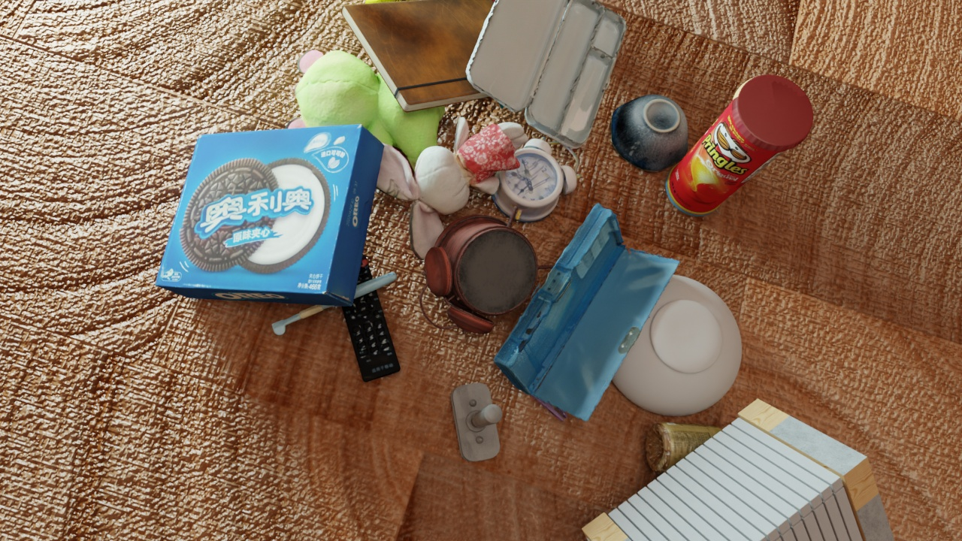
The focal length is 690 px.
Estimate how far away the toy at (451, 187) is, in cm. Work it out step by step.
Edges: (411, 243), (527, 136)
Physical span across the view ~ 18.9 cm
Span in pixels = sqrt((527 - 411)**2 + (243 - 136)**2) = 158 px
Depth = focal length * physical span / span in pixels = 690 * 18.9 / 158 = 82.5 cm
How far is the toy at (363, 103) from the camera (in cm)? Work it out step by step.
Edges: (298, 81), (437, 132)
Physical span across the view ~ 18.4 cm
Span in pixels = sqrt((437 - 298)**2 + (132 - 81)**2) = 148 px
Depth = focal length * physical span / span in pixels = 690 * 18.4 / 148 = 85.8 cm
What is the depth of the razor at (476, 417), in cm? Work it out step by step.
Edges: (472, 383), (486, 460)
Physical span across the view ~ 8.6 cm
Span in pixels = sqrt((486 - 472)**2 + (460 - 383)**2) = 78 px
Depth = focal length * physical span / span in pixels = 690 * 8.6 / 78 = 76.1 cm
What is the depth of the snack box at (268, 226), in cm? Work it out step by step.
Edges: (173, 221), (369, 221)
Physical span across the view ~ 22.3 cm
Span in pixels = 369 - 173 = 196 px
Depth = focal length * physical span / span in pixels = 690 * 22.3 / 196 = 78.5 cm
